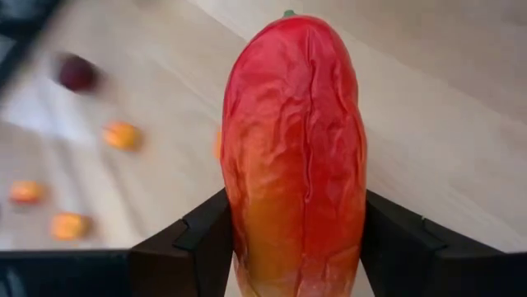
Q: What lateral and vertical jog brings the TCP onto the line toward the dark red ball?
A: left 24 centimeters and up 3 centimeters
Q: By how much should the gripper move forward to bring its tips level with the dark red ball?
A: 24 centimeters
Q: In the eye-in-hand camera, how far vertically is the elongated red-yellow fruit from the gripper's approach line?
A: up 3 centimeters
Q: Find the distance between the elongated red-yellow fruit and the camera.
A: 8 centimeters
